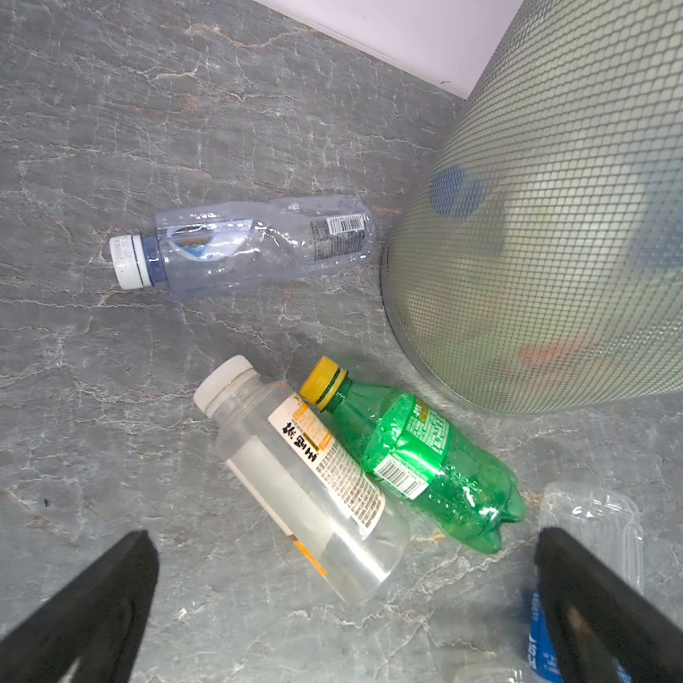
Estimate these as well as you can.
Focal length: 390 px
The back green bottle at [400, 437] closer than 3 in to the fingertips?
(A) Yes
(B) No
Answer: (B)
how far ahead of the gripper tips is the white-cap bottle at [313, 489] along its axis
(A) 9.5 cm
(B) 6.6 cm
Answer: (A)
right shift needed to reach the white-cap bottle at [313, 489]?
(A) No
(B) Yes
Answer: (A)
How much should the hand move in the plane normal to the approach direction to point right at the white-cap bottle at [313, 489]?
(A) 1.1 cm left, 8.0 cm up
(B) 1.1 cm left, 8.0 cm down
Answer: (B)
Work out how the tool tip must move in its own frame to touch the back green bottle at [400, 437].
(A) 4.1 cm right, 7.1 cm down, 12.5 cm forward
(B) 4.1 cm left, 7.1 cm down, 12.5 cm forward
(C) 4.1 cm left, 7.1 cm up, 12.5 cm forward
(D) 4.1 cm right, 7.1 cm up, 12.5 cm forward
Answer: (A)
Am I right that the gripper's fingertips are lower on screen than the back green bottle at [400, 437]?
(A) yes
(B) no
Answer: (A)
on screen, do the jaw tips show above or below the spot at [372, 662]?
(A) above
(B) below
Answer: (A)
